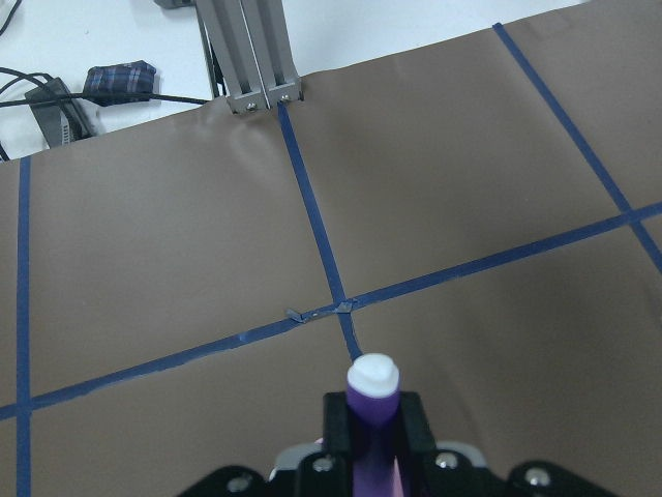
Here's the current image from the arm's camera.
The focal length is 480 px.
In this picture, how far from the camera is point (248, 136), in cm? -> 45.2 cm
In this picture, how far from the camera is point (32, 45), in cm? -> 61.9 cm
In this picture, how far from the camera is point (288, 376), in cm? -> 35.1 cm
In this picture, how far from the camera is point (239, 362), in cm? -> 35.8 cm
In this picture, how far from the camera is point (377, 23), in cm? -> 58.7 cm
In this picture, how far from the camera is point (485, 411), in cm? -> 32.9 cm
